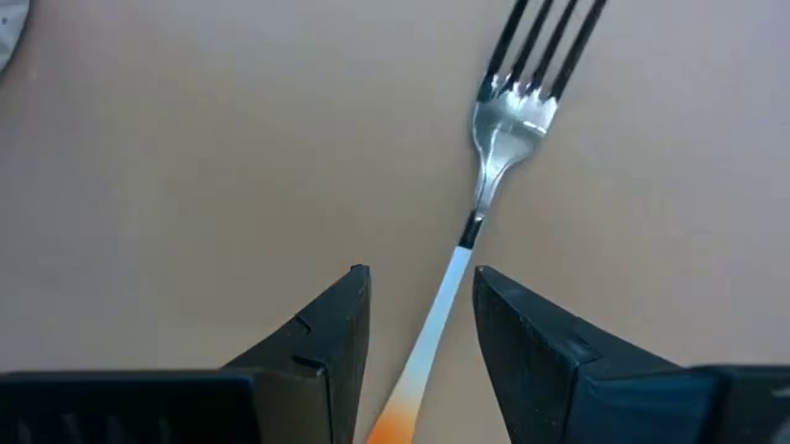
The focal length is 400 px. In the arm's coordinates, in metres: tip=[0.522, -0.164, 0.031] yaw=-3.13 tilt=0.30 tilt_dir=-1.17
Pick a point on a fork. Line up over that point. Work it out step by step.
Fork: pixel (516, 100)
Where the gripper would land: (435, 257)
Gap right in the image ≈ 0.031 m
Gap up in the image ≈ 0.063 m
Image right, in the arm's axes = (cos(yaw), sin(yaw)) = (cos(-3.13), sin(-3.13)) = (-1.000, -0.012)
Image up, in the arm's axes = (-sin(yaw), cos(yaw)) = (0.012, -1.000)
Move = gap right × image right + gap up × image up = 0.031 × (-1.000, -0.012) + 0.063 × (0.012, -1.000) = (-0.030, -0.063) m
New position = tip + move = (0.522, -0.164) + (-0.030, -0.063) = (0.492, -0.227) m
Distance to move = √((-0.030)² + (-0.063)²) = 0.070 m
Lined up before the move (within 0.02 m)? 0.070 ≥ 0.02, so no
